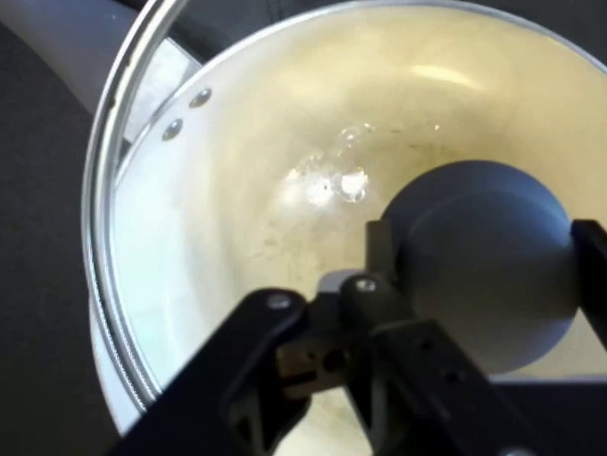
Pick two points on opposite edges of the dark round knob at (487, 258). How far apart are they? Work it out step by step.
Physical size ≈ 5.9 cm
Edges: (401, 191), (570, 323)
Size in the image = √((570 - 401)² + (323 - 191)²) = 214 px
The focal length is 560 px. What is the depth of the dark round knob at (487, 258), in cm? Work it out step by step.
Depth = focal length · physical size / size in the image = 560 · 5.9 / 214 = 15.4 cm
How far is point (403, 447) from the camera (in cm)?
8.3
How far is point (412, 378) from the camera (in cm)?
8.8
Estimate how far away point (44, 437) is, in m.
0.320
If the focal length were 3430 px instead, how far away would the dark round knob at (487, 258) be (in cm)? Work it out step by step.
Depth = focal length · physical size / size in the image = 3430 · 5.9 / 214 = 94.6 cm
